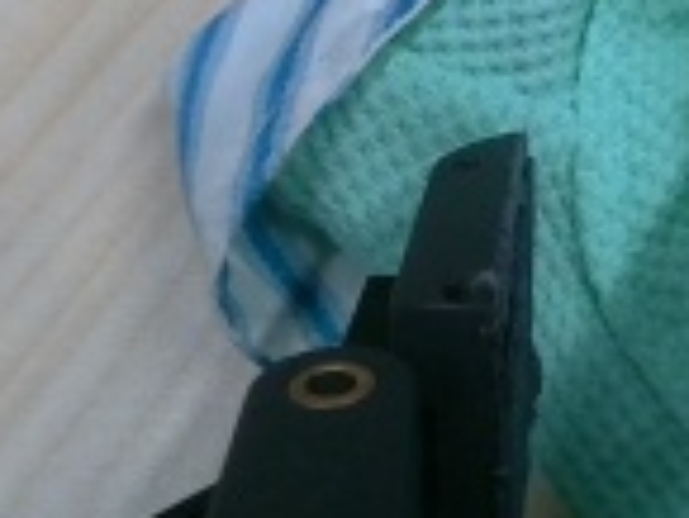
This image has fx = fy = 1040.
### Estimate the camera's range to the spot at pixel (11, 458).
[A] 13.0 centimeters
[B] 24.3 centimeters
A

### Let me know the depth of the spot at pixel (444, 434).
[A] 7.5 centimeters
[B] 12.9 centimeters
A

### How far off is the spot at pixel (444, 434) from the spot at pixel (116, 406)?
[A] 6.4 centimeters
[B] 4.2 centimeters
A

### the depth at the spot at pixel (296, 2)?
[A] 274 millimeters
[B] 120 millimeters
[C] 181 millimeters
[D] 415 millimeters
B

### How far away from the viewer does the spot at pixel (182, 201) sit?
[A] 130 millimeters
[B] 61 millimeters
A

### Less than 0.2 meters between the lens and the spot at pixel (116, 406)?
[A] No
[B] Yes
B

